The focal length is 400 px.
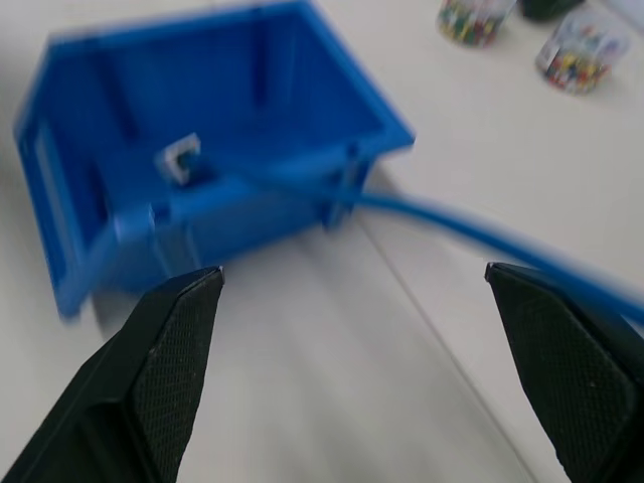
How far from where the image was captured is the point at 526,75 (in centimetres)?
38.5

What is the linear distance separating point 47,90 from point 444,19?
356 mm

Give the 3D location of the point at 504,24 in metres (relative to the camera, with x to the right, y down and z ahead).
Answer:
(0.203, -0.235, 0.423)

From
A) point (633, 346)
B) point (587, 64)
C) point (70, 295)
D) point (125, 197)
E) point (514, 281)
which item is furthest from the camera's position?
point (587, 64)

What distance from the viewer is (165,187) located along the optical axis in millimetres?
248

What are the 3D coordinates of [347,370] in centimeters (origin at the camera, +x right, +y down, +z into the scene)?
(1.7, 7.1, 21.8)

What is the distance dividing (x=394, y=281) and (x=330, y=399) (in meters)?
0.082

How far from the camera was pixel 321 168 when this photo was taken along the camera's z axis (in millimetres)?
185

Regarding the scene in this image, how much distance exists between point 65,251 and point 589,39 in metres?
0.470

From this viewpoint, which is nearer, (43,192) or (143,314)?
(143,314)

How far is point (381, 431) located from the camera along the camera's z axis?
0.678ft

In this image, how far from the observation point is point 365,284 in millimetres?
243

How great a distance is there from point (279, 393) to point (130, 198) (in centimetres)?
14.6

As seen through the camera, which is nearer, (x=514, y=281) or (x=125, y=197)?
(x=514, y=281)

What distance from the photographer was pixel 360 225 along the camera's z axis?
262 millimetres

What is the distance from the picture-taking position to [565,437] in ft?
0.234

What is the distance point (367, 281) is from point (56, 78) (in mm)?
204

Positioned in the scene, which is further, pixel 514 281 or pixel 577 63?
pixel 577 63

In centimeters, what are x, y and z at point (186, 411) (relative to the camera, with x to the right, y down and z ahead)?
(-2.5, 3.2, 7.4)

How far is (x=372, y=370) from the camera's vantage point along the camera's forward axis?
0.220 m

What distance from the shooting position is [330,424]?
0.203 m

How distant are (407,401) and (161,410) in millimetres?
179

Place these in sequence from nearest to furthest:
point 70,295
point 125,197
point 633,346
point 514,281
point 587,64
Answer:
point 633,346
point 514,281
point 70,295
point 125,197
point 587,64
